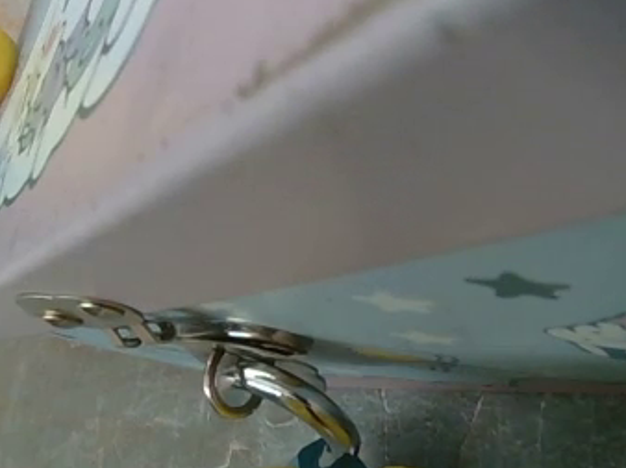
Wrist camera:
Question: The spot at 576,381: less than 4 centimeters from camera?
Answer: no

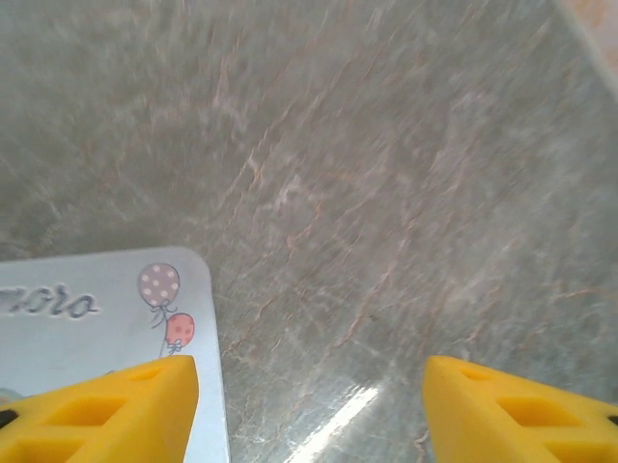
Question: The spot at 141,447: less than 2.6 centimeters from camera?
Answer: no

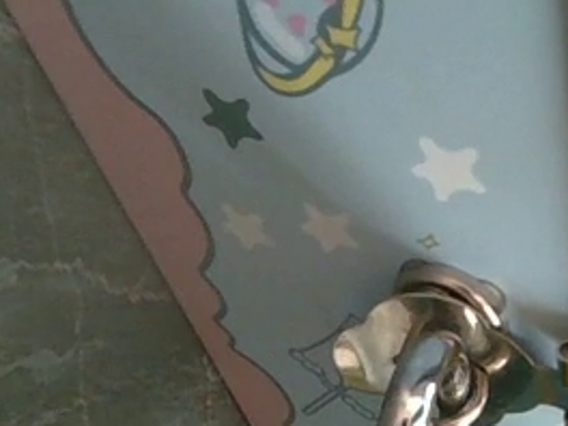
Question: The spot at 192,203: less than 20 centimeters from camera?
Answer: yes

